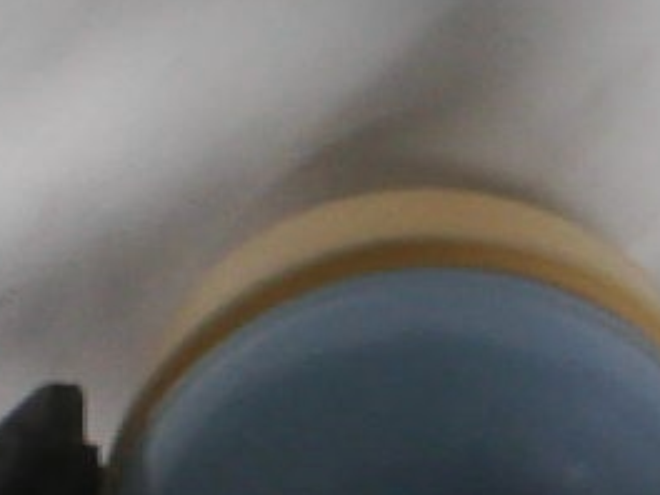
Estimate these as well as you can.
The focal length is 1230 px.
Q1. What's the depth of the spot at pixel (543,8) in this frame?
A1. 5.2 inches

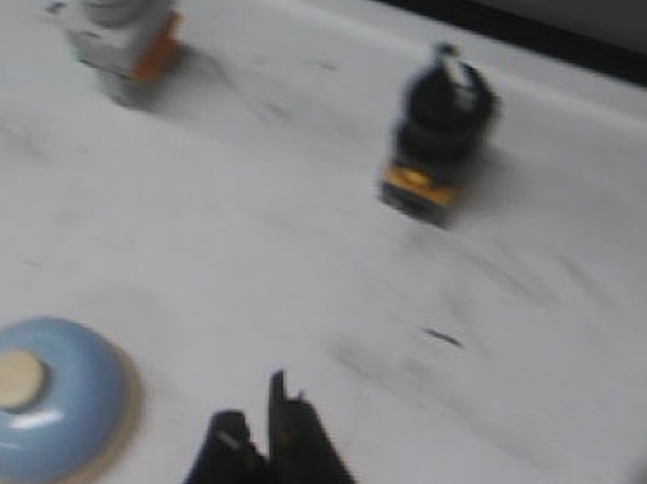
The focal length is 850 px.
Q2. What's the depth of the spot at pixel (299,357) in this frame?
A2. 11.8 inches

